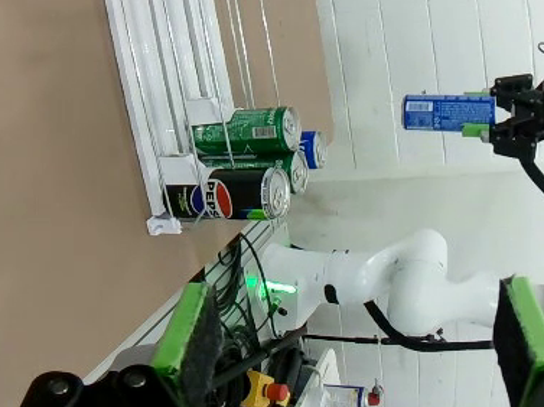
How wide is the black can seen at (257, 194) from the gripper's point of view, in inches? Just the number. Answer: 2.0
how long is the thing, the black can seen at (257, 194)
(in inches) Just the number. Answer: 5.3
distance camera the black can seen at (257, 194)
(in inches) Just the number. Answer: 20.6
